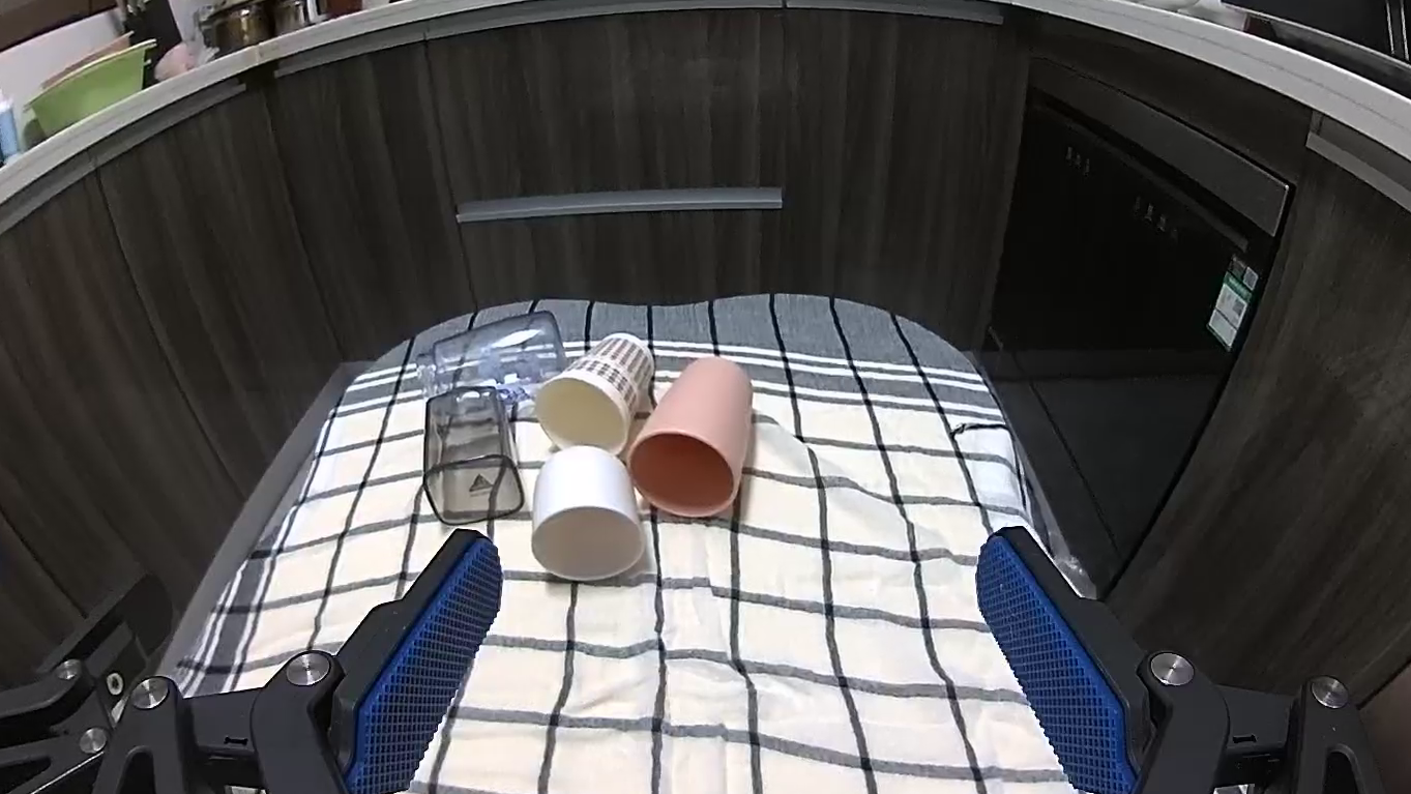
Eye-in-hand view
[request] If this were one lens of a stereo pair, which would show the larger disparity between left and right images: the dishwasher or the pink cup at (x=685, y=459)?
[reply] the pink cup
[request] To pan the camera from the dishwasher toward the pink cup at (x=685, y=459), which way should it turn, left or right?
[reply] left
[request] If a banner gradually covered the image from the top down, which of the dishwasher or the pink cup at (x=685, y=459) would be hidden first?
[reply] the dishwasher
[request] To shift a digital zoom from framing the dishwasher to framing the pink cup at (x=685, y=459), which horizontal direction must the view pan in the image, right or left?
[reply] left
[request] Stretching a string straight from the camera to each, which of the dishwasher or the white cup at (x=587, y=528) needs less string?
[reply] the white cup
